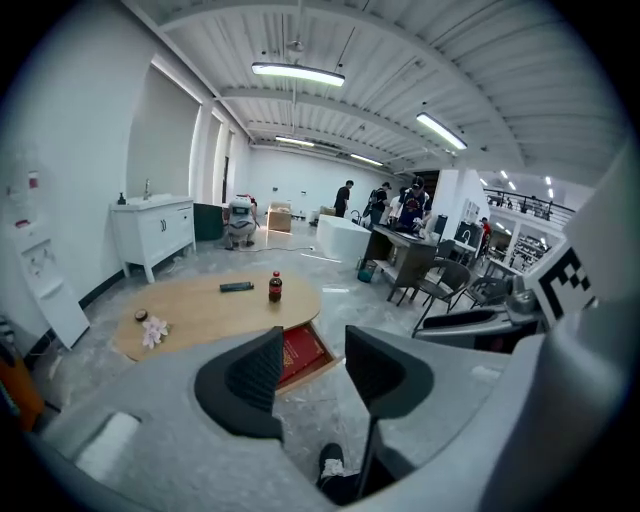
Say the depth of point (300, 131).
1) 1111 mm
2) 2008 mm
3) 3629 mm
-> 3) 3629 mm
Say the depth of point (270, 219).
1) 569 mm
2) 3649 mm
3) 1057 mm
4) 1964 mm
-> 2) 3649 mm
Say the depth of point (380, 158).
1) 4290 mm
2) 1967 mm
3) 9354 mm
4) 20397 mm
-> 1) 4290 mm
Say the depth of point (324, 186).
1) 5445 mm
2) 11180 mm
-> 1) 5445 mm
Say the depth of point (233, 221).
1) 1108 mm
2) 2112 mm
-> 2) 2112 mm
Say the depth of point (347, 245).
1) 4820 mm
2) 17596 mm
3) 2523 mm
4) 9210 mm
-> 3) 2523 mm
